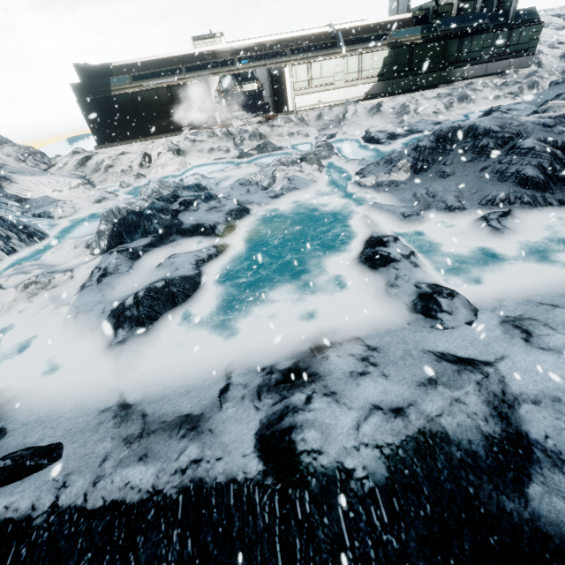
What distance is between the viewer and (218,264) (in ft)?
23.0

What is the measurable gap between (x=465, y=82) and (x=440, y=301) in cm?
2556

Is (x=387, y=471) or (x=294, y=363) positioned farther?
(x=294, y=363)

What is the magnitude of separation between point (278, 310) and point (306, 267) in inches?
65.1

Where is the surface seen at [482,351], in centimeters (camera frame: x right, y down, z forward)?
(259, 90, 366)

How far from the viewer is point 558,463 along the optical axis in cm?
259

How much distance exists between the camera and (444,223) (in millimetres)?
7129

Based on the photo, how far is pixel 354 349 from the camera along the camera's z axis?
4.11 m

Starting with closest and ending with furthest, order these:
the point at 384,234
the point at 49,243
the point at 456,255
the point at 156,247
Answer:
1. the point at 456,255
2. the point at 384,234
3. the point at 156,247
4. the point at 49,243

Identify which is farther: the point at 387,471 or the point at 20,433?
the point at 20,433

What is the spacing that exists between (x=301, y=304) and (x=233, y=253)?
2.76 meters

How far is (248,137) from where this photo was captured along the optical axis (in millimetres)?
17047

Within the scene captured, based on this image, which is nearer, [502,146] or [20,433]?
[20,433]

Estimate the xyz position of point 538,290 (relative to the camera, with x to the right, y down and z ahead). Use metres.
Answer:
(4.33, 0.13, 4.79)

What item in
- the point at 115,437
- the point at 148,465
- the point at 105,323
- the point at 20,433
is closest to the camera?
the point at 148,465

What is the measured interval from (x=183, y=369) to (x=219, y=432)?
5.04ft

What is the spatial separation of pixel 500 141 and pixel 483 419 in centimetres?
863

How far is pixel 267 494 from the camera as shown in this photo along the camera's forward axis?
8.92 feet

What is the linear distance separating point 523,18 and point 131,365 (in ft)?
104

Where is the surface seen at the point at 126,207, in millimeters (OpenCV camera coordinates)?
(-4525, -2166, 8203)

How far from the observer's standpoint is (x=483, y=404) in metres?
3.03

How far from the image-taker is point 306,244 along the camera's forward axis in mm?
7551

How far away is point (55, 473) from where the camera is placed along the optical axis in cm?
322
